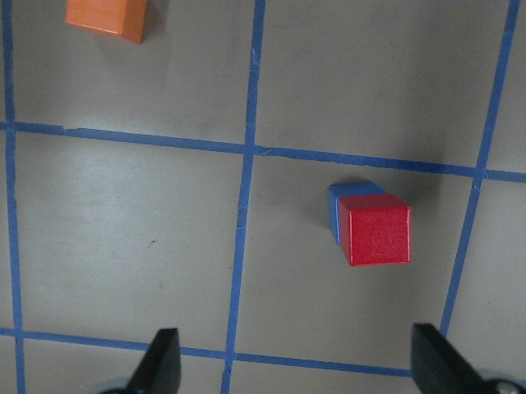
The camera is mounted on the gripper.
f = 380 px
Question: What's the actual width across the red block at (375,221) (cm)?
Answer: 5.9

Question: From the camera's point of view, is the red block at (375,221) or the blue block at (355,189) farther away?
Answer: blue block

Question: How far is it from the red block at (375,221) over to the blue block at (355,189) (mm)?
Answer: 74

